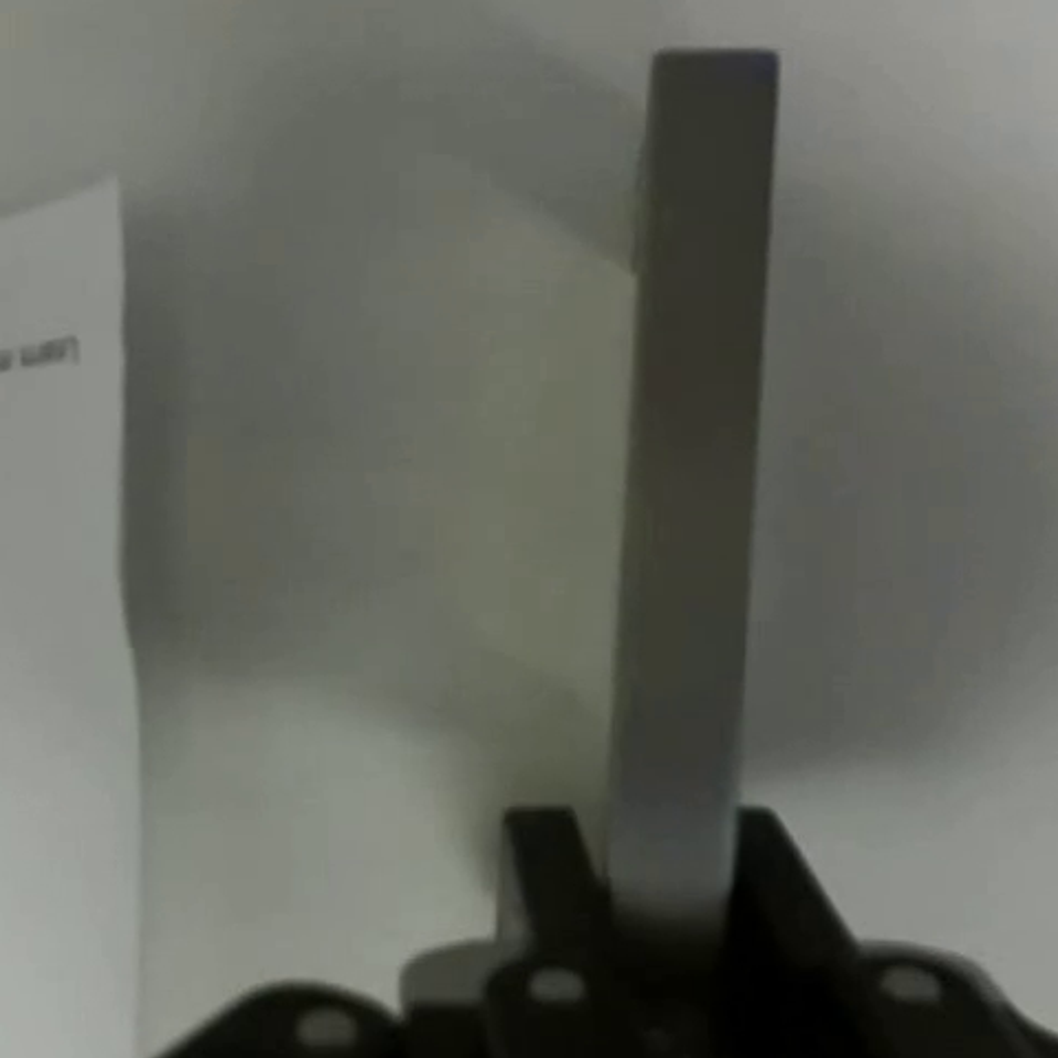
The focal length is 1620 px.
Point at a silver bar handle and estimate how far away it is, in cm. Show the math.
Location: (691, 514)
Endpoints: (627, 484), (757, 492)
Size in pixels = √((757 - 627)² + (492 - 484)²) = 130 px
Physical size ≈ 1.2 cm
Distance from the camera = focal length · physical size / size in pixels = 1620 · 1.2 / 130 = 15.0 cm
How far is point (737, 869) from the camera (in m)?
0.152
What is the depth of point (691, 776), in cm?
15.0
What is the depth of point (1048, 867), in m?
0.198
